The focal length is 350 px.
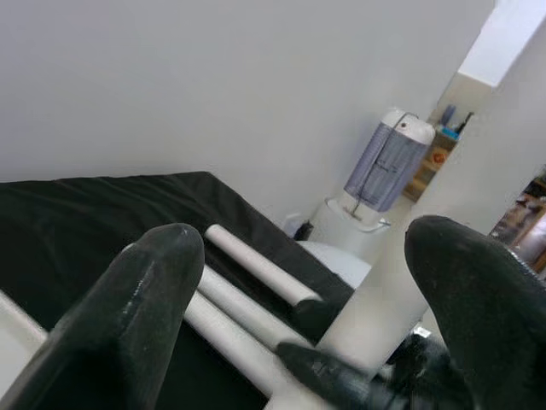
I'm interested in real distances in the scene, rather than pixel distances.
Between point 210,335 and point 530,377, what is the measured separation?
0.296m

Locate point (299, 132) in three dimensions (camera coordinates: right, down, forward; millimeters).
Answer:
(56, -178, 869)

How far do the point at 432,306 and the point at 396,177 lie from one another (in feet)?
3.553

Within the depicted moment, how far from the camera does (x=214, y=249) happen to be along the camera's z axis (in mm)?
508

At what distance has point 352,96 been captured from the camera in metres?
0.922

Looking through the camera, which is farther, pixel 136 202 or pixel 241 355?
pixel 136 202

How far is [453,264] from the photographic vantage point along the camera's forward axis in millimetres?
80

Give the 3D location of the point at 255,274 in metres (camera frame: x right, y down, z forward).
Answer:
(-0.029, 0.093, 0.466)

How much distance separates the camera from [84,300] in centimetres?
6.3

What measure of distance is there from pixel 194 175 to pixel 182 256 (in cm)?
61.1

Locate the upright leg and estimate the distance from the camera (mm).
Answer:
(444, 221), 92 mm

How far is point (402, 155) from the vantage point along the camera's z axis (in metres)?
1.085

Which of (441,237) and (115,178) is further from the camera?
(115,178)

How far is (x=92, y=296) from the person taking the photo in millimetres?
63

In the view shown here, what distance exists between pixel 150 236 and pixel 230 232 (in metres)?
0.486

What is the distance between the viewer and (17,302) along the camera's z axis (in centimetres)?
29.9

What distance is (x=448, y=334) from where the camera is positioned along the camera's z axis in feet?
0.271

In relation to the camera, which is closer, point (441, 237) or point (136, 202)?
point (441, 237)
